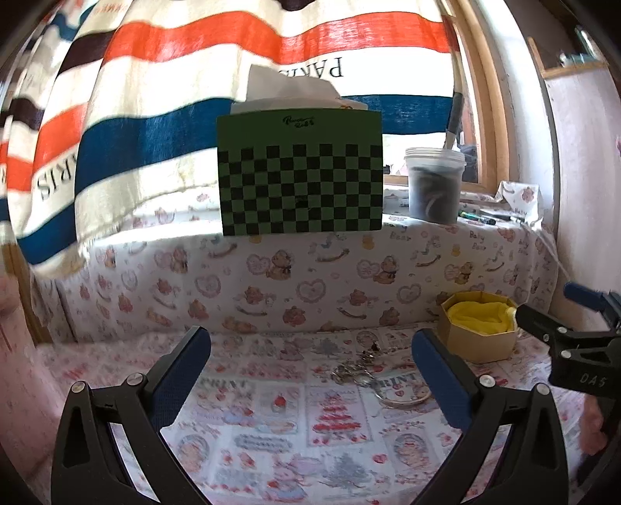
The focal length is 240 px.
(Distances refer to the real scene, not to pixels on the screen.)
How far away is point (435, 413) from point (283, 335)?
208 mm

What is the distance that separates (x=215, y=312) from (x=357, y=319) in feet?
0.627

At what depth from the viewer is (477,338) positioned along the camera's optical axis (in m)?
0.208

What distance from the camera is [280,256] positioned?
27.7cm

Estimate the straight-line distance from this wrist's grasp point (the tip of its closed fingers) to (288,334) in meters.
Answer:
0.187

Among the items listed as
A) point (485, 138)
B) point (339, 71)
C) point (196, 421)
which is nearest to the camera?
point (196, 421)

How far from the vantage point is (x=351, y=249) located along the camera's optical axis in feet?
0.913

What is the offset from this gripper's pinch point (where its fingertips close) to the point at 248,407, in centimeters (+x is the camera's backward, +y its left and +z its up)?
(-5.3, 5.5, -10.0)

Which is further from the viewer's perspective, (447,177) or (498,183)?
(498,183)

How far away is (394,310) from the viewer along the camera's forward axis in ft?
1.013

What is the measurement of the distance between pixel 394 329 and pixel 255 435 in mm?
225

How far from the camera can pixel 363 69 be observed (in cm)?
25.4

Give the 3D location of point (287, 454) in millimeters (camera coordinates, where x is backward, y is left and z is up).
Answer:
(-139, 16, -150)

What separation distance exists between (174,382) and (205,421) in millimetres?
143

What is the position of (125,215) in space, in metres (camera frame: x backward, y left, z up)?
(-0.191, 0.191, 0.046)

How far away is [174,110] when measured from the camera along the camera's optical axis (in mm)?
208

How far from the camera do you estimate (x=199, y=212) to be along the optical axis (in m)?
0.361

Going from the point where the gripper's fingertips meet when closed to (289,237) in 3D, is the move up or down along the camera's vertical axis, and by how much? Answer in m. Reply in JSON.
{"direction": "up", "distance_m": 0.060}

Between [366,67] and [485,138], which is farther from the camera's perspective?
[485,138]

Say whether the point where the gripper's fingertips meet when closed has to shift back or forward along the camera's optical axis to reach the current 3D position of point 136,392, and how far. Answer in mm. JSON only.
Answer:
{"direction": "back", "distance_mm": 77}

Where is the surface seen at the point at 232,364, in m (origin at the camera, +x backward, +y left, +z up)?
(-0.243, 0.086, -0.119)

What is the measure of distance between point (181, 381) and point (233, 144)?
0.215 m

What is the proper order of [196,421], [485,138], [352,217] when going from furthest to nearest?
1. [485,138]
2. [352,217]
3. [196,421]

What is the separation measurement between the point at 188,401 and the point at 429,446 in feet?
0.724

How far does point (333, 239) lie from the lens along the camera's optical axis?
0.275 metres

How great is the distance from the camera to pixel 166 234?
27.8 cm
